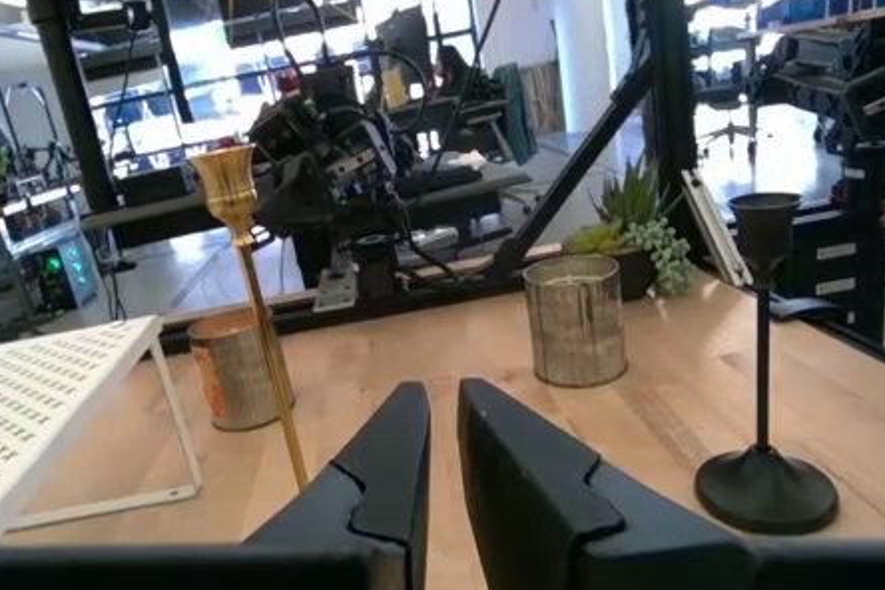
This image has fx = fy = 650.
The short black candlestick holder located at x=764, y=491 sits 0.35 meters from the camera.
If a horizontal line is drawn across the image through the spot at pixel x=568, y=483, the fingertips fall above it.
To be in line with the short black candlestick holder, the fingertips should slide 0.20 meters right.
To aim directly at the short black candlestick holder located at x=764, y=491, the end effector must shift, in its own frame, down.
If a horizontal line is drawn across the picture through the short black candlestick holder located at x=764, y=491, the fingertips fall above it.
